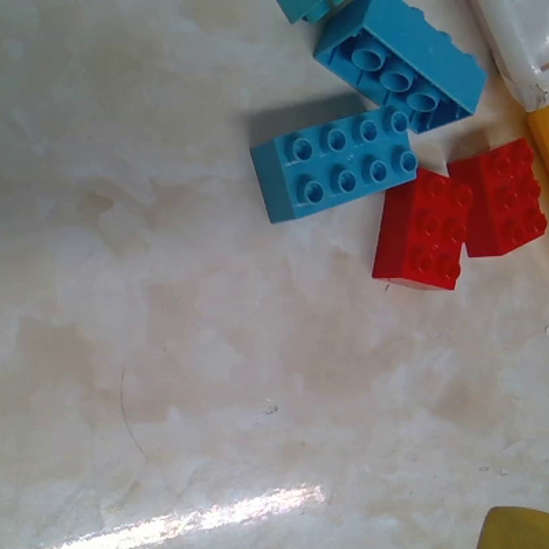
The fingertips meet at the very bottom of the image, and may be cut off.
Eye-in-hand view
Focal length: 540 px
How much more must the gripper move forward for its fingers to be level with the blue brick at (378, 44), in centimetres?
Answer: 16.5 centimetres
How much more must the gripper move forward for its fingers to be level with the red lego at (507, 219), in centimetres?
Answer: 18.0 centimetres
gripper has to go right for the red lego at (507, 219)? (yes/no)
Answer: Yes
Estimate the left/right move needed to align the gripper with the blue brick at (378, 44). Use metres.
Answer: 0.064 metres right
